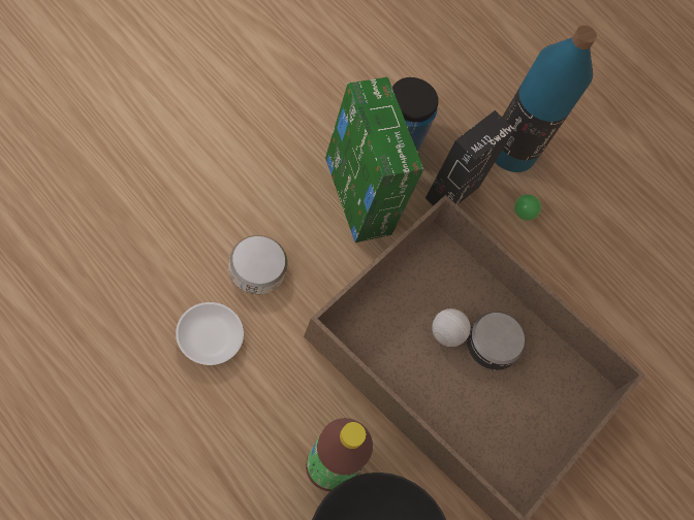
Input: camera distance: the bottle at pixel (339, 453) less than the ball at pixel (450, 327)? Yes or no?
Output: Yes
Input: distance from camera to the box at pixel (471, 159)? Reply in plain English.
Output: The range from the camera to the box at pixel (471, 159) is 1.33 m.
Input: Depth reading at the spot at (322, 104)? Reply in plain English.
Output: The z-distance from the camera to the spot at (322, 104) is 1.53 m.
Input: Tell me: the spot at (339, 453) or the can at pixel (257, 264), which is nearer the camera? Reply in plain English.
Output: Checking the spot at (339, 453) against the can at pixel (257, 264), the one with less depth is the spot at (339, 453).
